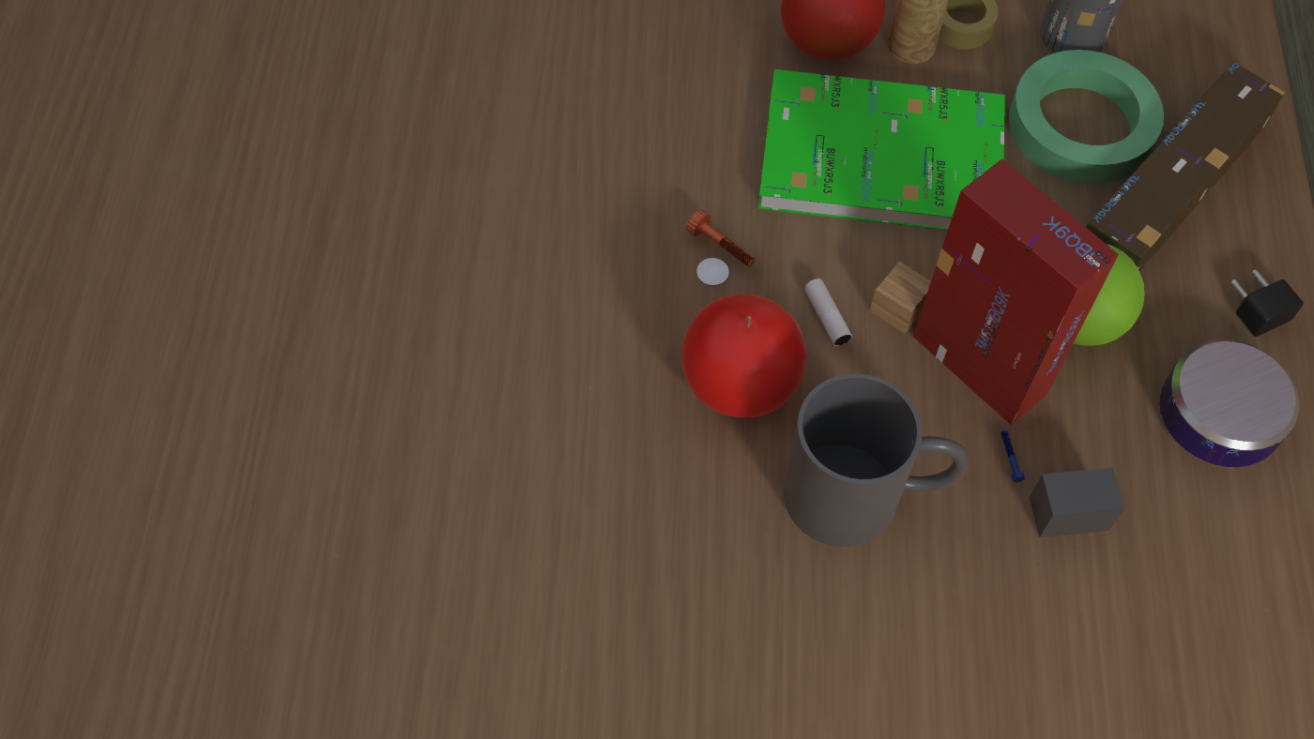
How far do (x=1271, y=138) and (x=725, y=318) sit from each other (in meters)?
0.49

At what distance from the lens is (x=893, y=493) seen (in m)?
0.93

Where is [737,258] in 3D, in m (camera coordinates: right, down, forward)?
(0.058, -0.080, 1.082)

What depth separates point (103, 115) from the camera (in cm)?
114.5

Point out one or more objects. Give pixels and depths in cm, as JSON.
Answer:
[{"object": "block", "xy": [1077, 502], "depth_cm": 95.9}, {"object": "book", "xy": [876, 148], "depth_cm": 112.2}]

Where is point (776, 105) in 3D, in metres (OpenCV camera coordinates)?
(0.091, -0.201, 1.140)

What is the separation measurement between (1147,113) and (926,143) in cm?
17.1

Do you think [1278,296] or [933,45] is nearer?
[1278,296]

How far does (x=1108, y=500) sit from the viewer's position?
0.96 metres

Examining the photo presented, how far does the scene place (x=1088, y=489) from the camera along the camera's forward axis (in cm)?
96.4

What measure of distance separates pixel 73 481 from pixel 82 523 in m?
0.03

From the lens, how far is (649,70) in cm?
117.7

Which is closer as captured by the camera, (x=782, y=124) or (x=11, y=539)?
(x=11, y=539)

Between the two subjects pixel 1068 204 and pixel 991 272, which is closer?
pixel 991 272

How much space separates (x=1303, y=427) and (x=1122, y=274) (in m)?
0.17

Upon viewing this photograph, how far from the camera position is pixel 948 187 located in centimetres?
110.5

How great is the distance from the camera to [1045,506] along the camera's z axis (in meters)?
0.97

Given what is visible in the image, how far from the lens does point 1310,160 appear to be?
1.78 meters
